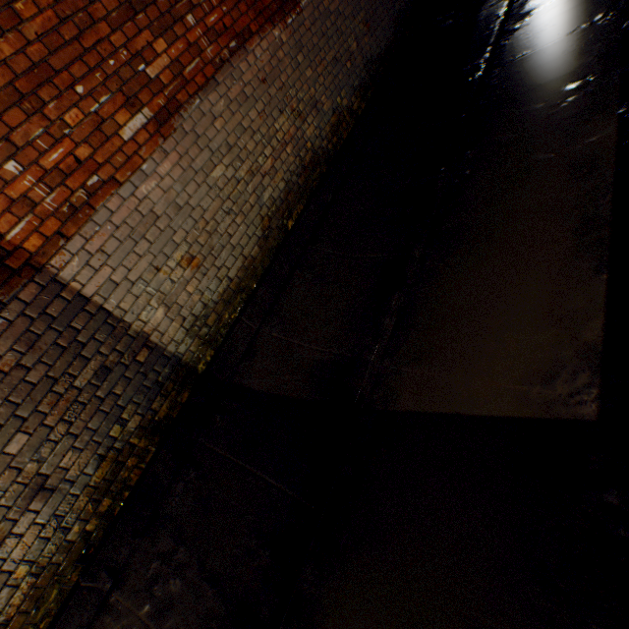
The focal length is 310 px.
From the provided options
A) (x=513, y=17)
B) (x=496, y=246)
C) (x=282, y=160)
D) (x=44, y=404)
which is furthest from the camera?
(x=513, y=17)

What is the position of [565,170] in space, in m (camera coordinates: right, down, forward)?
(2.30, -1.32, 2.89)

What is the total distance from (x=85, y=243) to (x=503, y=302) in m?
3.36

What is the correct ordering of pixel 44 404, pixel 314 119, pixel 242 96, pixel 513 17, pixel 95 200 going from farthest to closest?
pixel 513 17, pixel 314 119, pixel 242 96, pixel 95 200, pixel 44 404

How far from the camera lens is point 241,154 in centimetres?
349

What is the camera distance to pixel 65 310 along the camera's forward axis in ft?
7.97

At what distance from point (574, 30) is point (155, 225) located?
5.74 metres

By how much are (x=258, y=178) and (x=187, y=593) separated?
3.95 metres

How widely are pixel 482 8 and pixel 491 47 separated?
6.79 ft

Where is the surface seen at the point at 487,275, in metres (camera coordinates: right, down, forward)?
(1.51, -0.34, 2.73)

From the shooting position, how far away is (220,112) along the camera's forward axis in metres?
3.30

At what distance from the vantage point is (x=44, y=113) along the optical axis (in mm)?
2279

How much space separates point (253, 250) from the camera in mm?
3633

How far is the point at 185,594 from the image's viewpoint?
2.43 meters

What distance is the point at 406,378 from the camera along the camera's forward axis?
2625 millimetres

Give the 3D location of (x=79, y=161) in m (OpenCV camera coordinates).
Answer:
(-1.83, -1.19, 2.45)

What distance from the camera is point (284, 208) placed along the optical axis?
3.95 meters

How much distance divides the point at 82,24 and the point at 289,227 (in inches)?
95.8

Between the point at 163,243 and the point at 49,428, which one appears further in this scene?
the point at 163,243

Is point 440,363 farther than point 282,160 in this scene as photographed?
No

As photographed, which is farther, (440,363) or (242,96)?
(242,96)

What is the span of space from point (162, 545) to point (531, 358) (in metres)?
3.24

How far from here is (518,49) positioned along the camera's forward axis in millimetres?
4664
